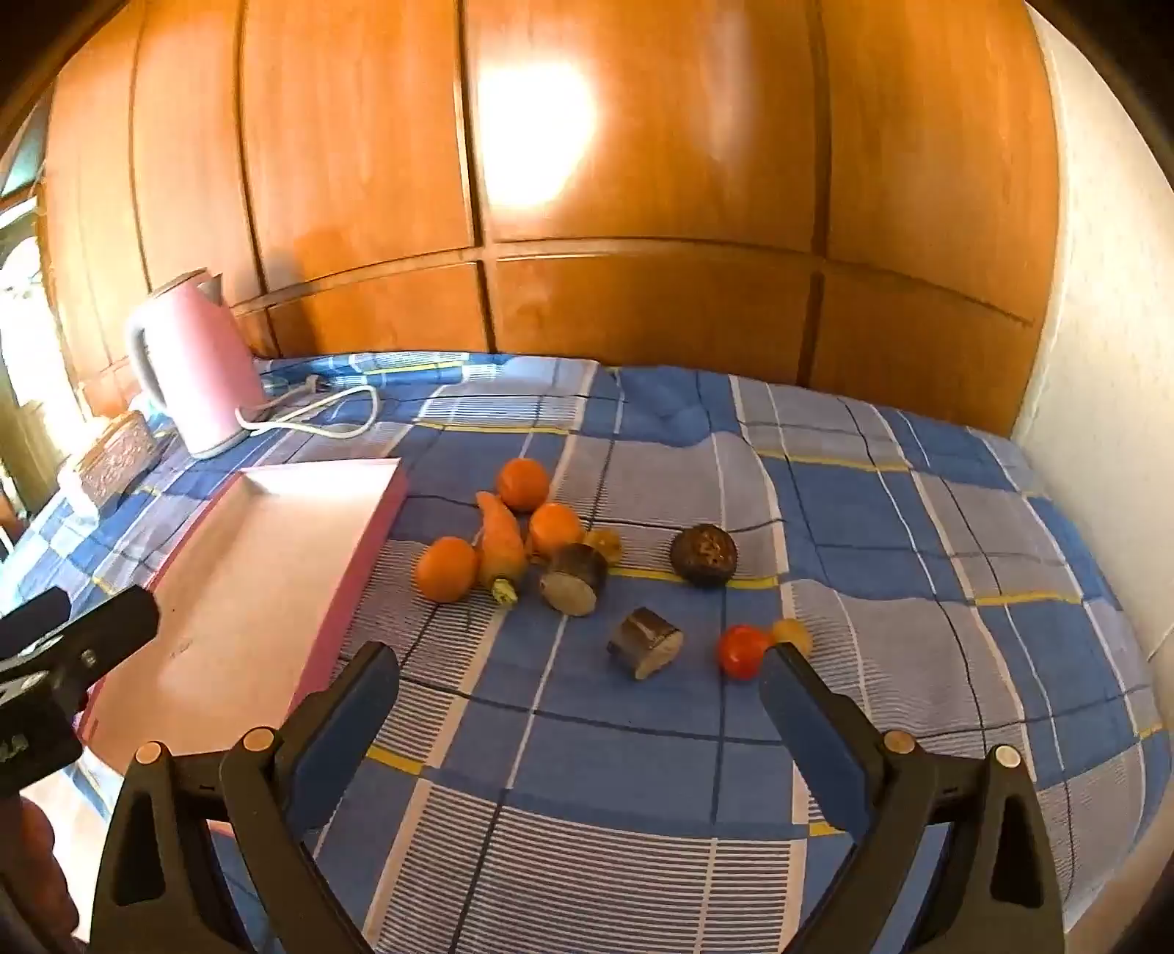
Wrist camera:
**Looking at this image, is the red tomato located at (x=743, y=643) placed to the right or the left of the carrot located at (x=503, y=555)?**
right

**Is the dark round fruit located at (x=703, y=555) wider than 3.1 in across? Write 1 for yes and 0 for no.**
0

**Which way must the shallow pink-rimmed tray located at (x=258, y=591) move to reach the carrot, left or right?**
right

